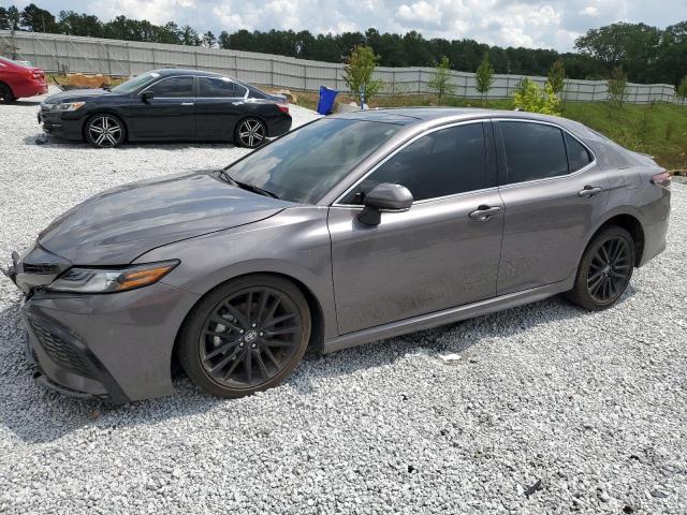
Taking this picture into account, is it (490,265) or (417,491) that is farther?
(490,265)

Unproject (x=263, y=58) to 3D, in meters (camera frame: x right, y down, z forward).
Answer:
(-5.89, -14.66, 40.25)

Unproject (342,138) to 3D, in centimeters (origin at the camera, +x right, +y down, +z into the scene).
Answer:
(0, -81, 374)

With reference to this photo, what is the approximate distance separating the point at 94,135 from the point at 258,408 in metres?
8.66

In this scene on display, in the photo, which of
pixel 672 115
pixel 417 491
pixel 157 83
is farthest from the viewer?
pixel 672 115

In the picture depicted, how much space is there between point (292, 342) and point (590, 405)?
179 cm

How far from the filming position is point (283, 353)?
10.4 ft

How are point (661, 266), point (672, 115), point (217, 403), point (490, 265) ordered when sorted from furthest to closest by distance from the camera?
point (672, 115)
point (661, 266)
point (490, 265)
point (217, 403)

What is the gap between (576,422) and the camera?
3039 millimetres

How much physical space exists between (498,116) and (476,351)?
1684 mm

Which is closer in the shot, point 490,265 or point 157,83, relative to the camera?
point 490,265

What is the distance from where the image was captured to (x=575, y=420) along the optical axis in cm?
306

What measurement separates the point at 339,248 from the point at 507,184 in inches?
55.3

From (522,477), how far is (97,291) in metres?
2.22

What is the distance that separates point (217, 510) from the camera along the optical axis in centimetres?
233

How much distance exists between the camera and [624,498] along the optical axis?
2.51 metres

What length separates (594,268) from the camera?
14.3ft

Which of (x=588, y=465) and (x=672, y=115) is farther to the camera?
(x=672, y=115)

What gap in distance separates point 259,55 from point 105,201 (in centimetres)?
3979

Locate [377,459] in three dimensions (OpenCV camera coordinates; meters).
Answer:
(0.16, 0.99, 2.66)

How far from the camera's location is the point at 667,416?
3.14m

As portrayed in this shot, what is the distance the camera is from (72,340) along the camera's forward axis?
2.62m

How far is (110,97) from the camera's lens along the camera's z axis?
10094mm
